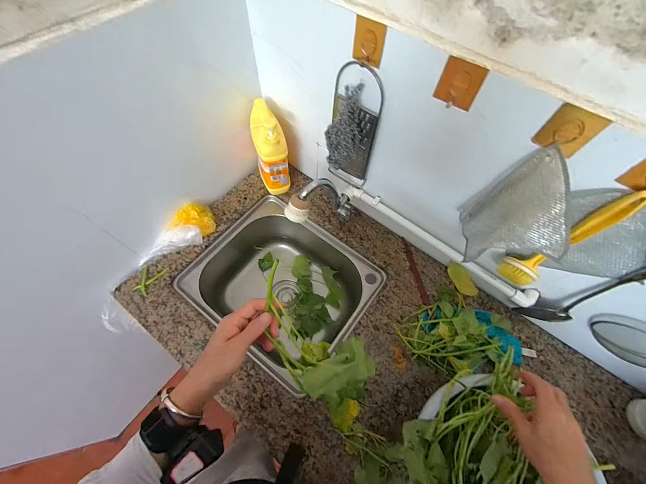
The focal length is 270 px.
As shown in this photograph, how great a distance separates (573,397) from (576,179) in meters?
0.516

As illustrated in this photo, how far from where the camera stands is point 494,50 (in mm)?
361

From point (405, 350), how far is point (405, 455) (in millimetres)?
226

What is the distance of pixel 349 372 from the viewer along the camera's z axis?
376 mm

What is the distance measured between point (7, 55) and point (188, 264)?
1.506 feet

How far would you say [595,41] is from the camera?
0.304 metres

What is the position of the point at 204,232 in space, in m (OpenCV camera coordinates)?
(-0.308, -0.024, 0.710)

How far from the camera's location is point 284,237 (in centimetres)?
88.7

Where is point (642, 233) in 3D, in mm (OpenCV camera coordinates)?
(456, -12, 388)

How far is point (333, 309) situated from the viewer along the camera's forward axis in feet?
2.698

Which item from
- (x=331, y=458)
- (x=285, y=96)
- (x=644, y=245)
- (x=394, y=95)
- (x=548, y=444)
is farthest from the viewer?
(x=285, y=96)

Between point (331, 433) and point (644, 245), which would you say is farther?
point (331, 433)

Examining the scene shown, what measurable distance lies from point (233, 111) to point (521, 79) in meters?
0.613

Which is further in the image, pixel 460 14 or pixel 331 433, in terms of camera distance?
pixel 331 433

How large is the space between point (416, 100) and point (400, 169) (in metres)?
0.150

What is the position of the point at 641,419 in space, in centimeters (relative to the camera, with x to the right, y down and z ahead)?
(65.3, 36.5, 55.9)

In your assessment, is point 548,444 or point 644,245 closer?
point 548,444

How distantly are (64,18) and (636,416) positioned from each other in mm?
1211

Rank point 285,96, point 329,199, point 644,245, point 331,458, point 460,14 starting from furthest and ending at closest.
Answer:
point 329,199 → point 285,96 → point 331,458 → point 644,245 → point 460,14

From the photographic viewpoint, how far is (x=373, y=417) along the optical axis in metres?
0.554

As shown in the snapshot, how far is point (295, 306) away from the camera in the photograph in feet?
2.675

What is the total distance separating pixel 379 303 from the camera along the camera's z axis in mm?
667

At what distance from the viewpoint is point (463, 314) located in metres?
0.616
